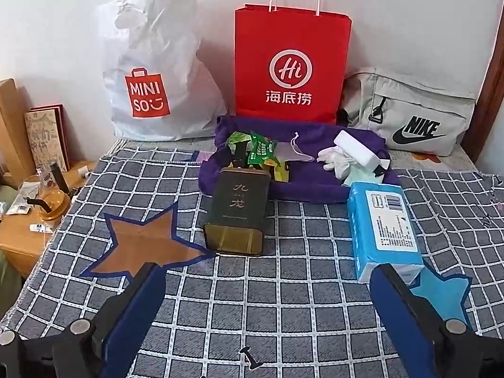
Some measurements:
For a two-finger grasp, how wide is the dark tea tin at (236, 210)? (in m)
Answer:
0.076 m
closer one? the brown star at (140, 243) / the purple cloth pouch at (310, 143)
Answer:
The brown star
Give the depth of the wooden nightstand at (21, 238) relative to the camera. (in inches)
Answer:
22.1 in
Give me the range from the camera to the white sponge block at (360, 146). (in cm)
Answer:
48.7 cm
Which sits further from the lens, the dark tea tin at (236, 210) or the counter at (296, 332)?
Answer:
The dark tea tin
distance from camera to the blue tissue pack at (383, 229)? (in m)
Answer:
0.380 m
